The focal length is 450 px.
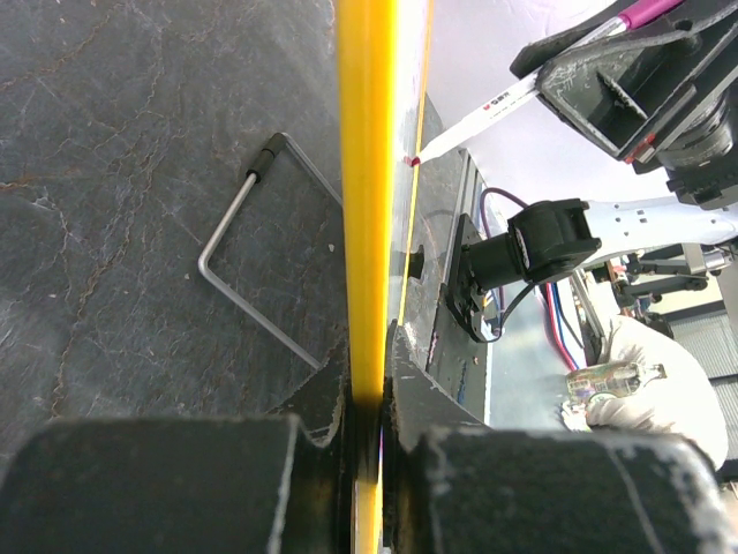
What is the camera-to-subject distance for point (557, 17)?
65.5 cm

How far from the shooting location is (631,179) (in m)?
0.79

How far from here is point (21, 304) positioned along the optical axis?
0.539 ft

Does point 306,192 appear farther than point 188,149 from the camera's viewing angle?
Yes

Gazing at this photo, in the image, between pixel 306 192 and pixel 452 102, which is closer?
pixel 306 192

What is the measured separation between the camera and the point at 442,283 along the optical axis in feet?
1.70

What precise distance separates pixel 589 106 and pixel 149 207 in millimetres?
230

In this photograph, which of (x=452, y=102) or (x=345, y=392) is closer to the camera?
(x=345, y=392)

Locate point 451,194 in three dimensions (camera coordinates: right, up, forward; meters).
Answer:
(0.108, 0.120, 0.651)

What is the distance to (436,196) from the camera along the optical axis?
0.59 metres

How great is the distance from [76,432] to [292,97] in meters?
0.37

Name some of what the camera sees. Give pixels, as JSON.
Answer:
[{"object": "bent metal wire stand", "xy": [236, 299]}]

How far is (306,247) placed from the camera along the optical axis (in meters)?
0.32

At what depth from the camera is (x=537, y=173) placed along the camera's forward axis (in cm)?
81.5

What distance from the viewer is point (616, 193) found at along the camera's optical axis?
80.9 cm

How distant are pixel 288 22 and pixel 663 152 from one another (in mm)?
327

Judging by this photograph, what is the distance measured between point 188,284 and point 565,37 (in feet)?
0.74

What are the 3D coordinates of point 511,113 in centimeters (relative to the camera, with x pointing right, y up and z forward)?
(22.6, 27.5, 75.4)
